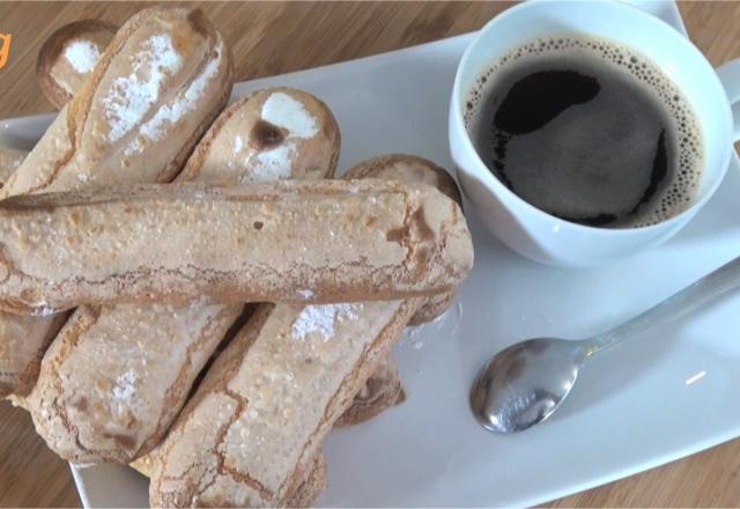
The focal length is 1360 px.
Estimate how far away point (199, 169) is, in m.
0.405
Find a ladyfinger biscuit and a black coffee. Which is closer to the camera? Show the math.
Ladyfinger biscuit: at (157, 322), depth ≈ 38.1 cm
Black coffee: at (587, 133), depth ≈ 43.4 cm
Depths: 38.1 < 43.4
Closer to the camera: ladyfinger biscuit
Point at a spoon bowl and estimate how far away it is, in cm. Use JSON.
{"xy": [525, 383], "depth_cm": 43.0}
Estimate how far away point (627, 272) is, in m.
0.447
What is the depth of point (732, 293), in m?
0.442
